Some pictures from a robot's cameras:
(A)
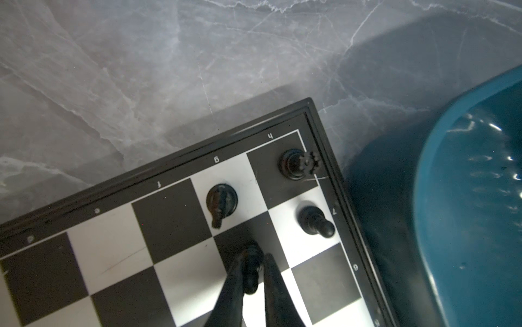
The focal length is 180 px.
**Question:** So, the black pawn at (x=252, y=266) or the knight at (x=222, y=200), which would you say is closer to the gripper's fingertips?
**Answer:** black pawn

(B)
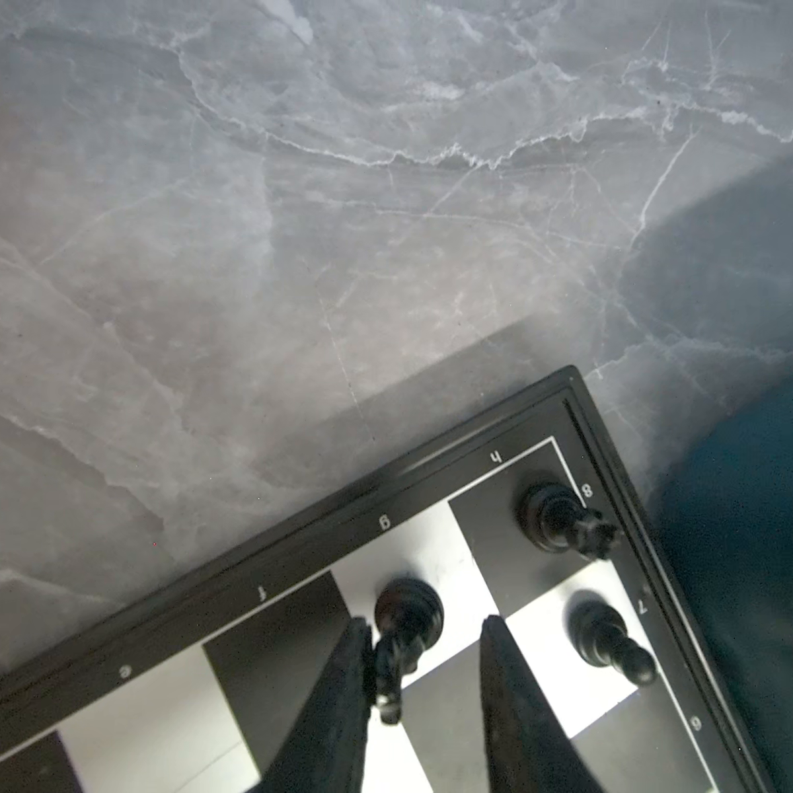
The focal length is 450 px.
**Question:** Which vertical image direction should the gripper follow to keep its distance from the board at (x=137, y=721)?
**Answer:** up

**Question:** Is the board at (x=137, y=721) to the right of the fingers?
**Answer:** No.

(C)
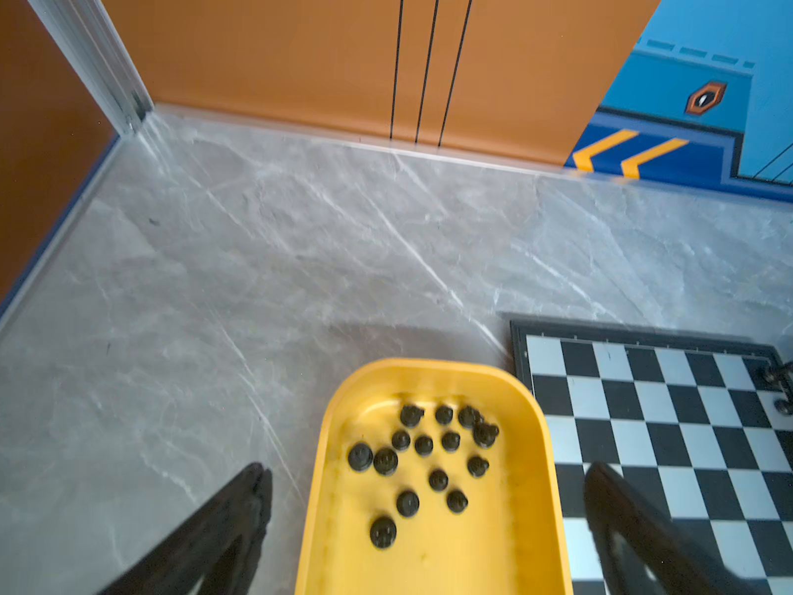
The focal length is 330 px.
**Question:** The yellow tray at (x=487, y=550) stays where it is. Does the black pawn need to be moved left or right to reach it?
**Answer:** right

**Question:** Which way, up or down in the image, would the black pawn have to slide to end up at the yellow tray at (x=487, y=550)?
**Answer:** down

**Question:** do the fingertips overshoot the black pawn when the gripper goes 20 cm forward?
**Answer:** Yes.

